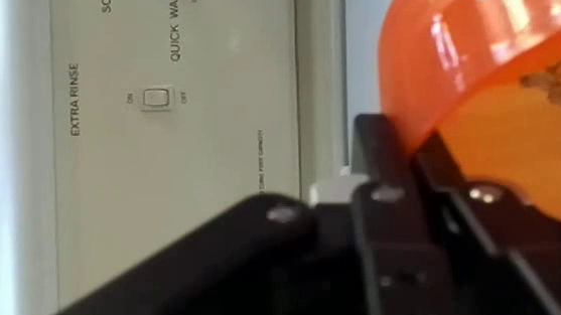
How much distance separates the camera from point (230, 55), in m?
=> 0.450
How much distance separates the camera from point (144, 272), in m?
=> 0.106
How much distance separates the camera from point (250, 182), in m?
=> 0.466
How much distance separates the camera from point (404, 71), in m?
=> 0.155
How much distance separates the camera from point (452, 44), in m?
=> 0.141
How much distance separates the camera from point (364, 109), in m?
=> 0.436
